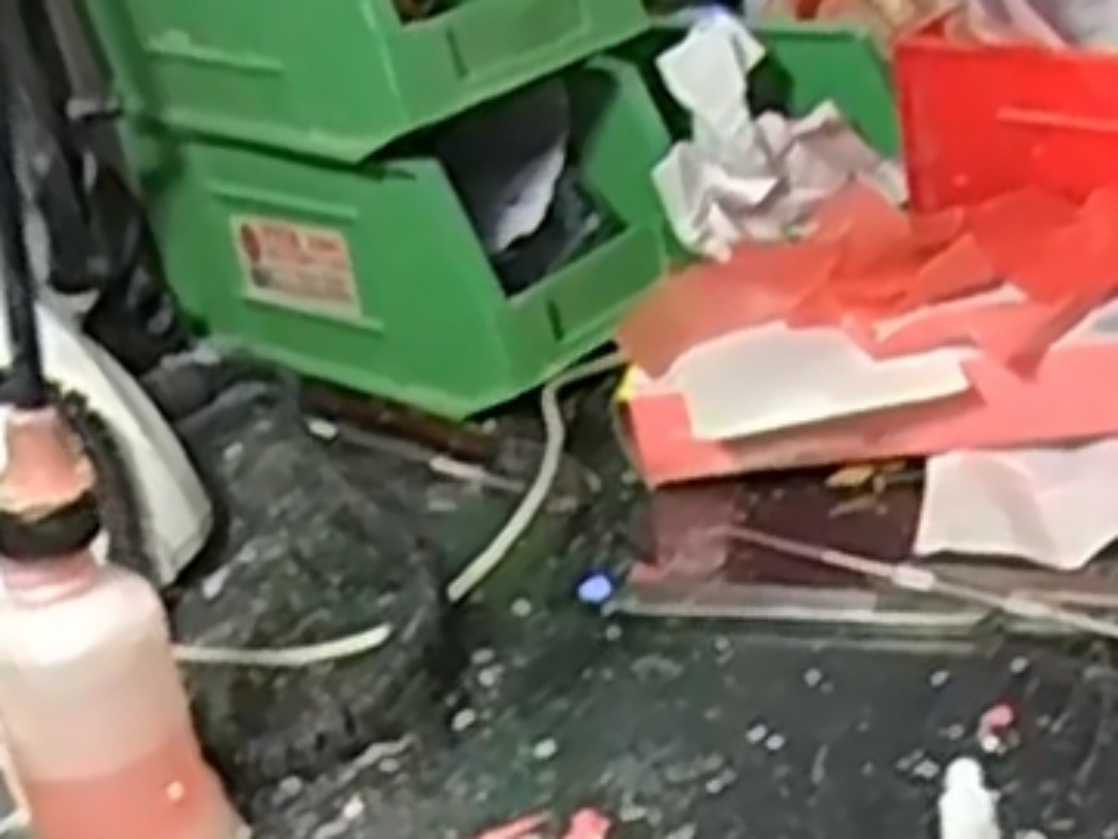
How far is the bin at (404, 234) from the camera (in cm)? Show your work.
Opposite edges: (150, 225), (668, 140)
Real size ≈ 17.6 cm
Size in pixels = √((668 - 150)² + (225 - 140)²) = 525 px
Focal length ≈ 1970 px
Distance = focal length · real size / size in pixels = 1970 · 17.6 / 525 = 66.0 cm
